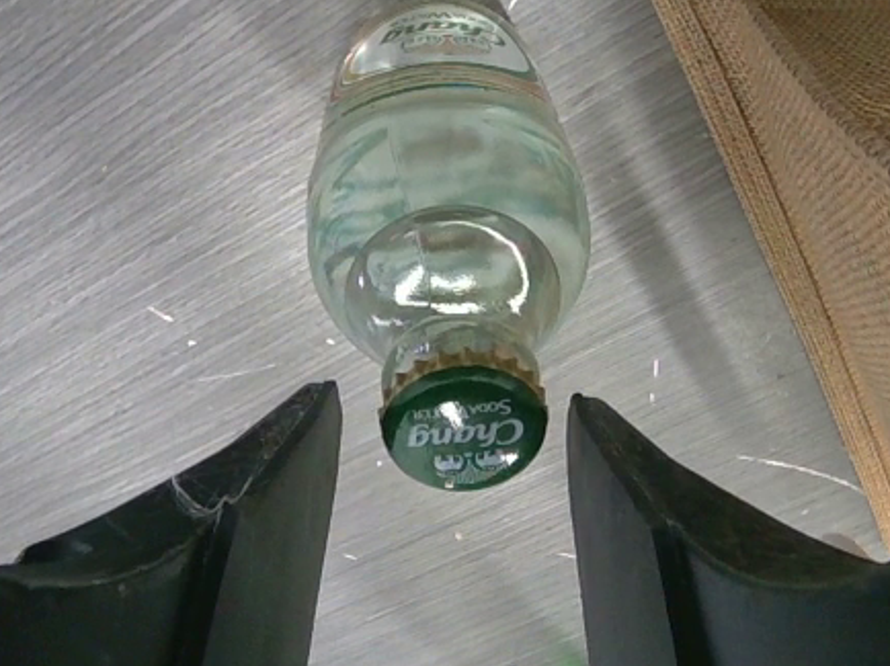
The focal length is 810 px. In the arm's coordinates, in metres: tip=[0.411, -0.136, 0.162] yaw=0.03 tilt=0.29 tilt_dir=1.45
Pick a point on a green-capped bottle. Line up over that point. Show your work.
Green-capped bottle: pixel (446, 201)
Spot straight below the gripper: (449, 390)
Offset right in the picture ≈ 0.000 m
Offset up in the picture ≈ 0.028 m
Picture right, in the arm's axes = (cos(yaw), sin(yaw)) = (cos(0.03), sin(0.03)) = (1.000, 0.030)
Picture up, in the arm's axes = (-sin(yaw), cos(yaw)) = (-0.030, 1.000)
Move = offset right × picture right + offset up × picture up = 0.000 × (1.000, 0.030) + 0.028 × (-0.030, 1.000) = (-0.001, 0.028) m
New position = tip + move = (0.411, -0.136) + (-0.001, 0.028) = (0.410, -0.108) m
Length of the move = √((-0.001)² + 0.028²) = 0.028 m
Lined up to begin with (within 0.02 m)? 0.028 ≥ 0.02, so no
